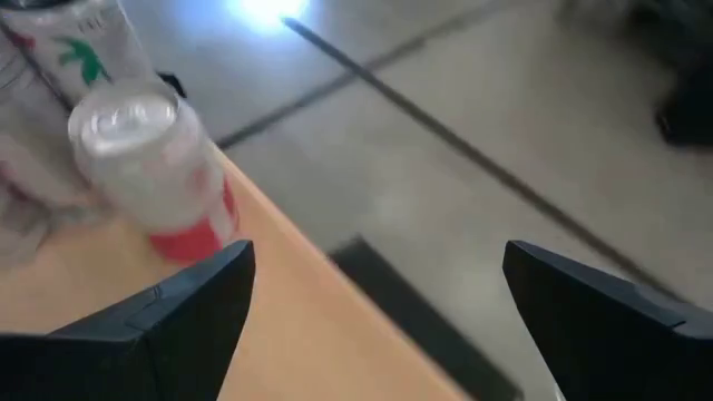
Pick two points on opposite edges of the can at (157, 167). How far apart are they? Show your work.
Actual span ~ 6.7 cm
Edge pixels: (117, 206), (203, 126)
Span in pixels = sqrt((203 - 117)**2 + (206 - 126)**2) = 117 px
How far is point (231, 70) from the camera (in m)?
1.899
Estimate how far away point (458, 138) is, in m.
1.700
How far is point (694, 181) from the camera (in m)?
1.629
